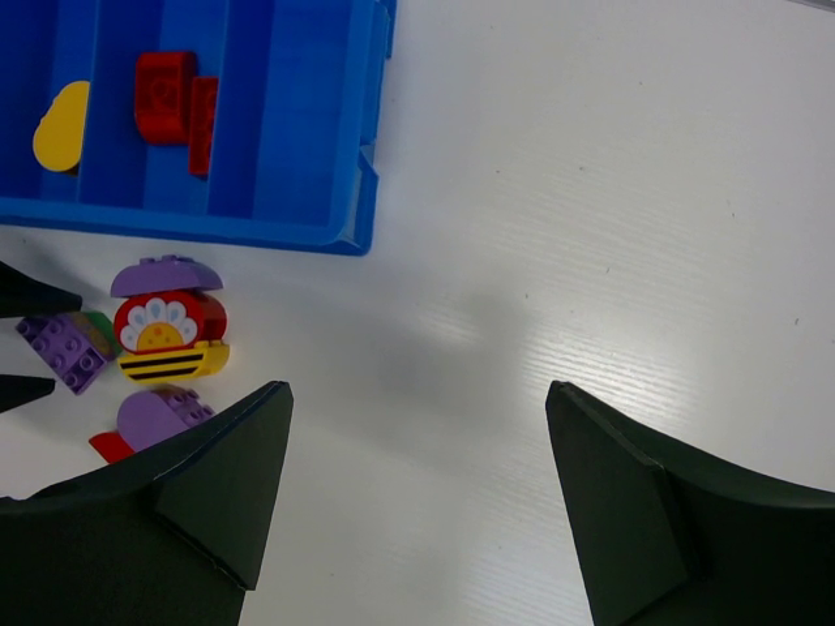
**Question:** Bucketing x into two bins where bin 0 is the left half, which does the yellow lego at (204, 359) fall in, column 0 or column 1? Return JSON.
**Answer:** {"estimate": "column 0"}

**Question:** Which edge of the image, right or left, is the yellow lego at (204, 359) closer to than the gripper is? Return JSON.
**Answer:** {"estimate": "left"}

